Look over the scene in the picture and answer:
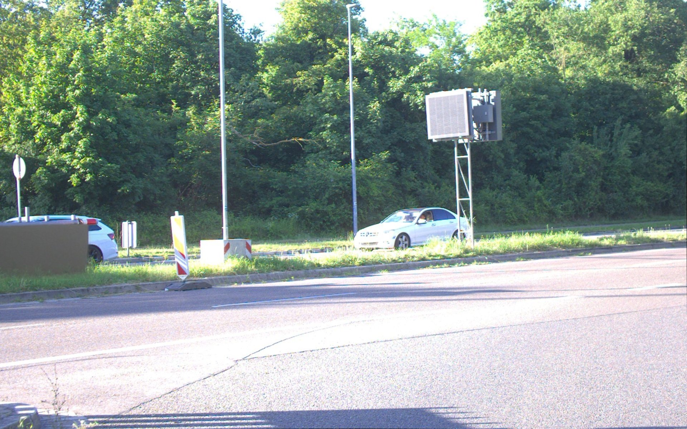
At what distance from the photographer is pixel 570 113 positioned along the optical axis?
69.5m

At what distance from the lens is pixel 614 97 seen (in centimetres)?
7116

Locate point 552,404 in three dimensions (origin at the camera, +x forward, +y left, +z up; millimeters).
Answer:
(8986, -1546, -1417)

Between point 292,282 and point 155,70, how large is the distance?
39.4 metres

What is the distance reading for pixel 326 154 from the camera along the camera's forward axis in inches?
2230

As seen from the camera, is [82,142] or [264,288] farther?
[82,142]

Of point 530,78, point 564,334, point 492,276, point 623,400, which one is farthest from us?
point 530,78

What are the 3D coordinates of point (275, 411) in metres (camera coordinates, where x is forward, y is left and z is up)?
(8.73, 0.47, -1.43)

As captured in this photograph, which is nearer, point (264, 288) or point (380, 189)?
point (264, 288)

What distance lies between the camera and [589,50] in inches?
2913

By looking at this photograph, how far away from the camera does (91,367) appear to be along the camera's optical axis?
1113 cm

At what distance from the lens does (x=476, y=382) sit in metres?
10.0

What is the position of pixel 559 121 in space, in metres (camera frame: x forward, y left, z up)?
(67.58, -12.02, 4.87)

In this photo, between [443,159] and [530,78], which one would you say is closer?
[443,159]

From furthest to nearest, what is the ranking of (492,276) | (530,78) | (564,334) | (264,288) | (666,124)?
(666,124) → (530,78) → (492,276) → (264,288) → (564,334)

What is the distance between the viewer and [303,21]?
203 ft

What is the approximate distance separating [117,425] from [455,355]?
4.32 meters

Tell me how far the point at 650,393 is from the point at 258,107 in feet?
164

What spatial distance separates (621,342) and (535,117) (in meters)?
55.5

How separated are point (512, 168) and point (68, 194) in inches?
998

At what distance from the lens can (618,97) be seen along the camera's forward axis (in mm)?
71149

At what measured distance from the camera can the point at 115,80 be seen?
49401mm

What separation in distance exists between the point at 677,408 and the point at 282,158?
58013mm
